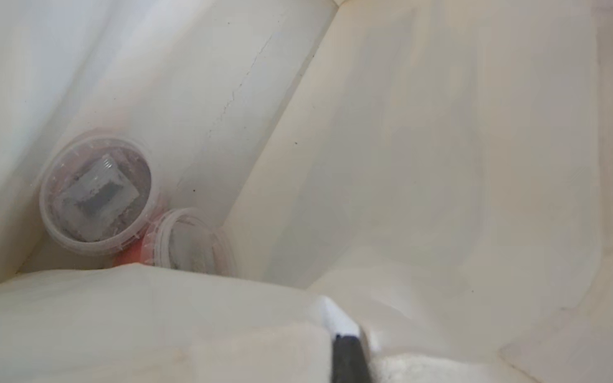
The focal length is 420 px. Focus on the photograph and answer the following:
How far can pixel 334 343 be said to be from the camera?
9.5 centimetres

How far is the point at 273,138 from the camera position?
0.327 meters

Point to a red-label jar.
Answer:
(186, 244)

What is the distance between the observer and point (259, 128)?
0.329 meters

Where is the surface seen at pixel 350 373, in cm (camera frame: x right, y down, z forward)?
(0.9, 3.1, 8.4)

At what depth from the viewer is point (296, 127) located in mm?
308

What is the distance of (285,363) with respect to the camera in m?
0.081

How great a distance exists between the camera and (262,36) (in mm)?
339

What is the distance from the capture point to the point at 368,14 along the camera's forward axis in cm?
29.2

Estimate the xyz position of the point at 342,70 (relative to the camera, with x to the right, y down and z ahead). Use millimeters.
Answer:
(27, -83, 293)

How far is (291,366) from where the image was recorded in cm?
8.1
